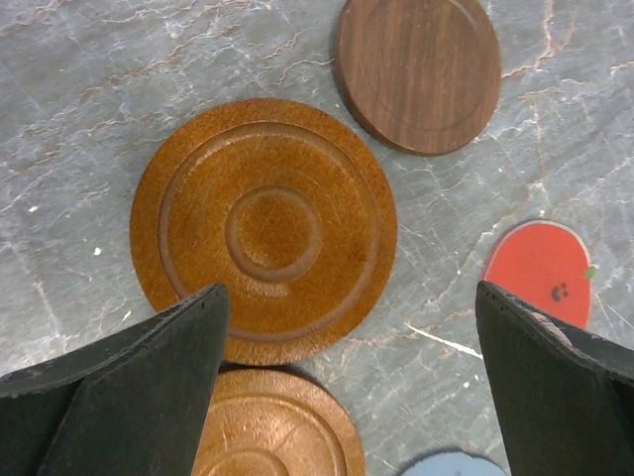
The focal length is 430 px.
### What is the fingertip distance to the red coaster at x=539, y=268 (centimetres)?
13.9 centimeters

